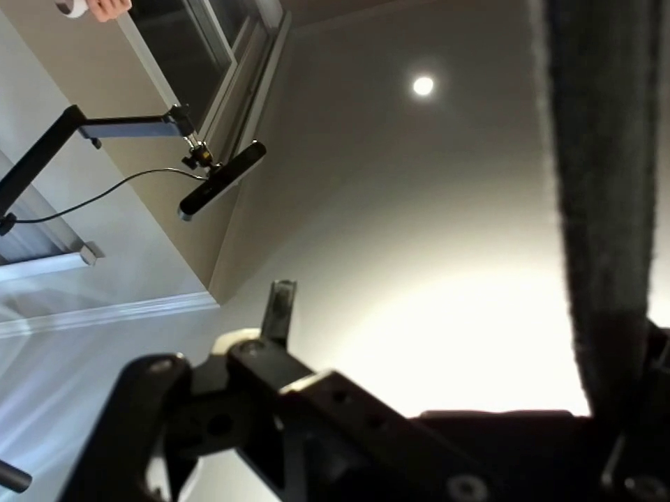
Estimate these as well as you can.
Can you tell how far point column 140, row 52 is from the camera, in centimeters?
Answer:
Depth: 211.5 cm.
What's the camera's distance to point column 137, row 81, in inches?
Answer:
81.1 in, roughly.
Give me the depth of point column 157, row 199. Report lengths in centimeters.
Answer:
That's 203.6 cm.
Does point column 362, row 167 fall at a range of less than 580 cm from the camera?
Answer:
yes
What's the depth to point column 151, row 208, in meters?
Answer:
I'd estimate 1.995 m.
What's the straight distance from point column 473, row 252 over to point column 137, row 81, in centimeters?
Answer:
Roughly 151.4 cm in a straight line.
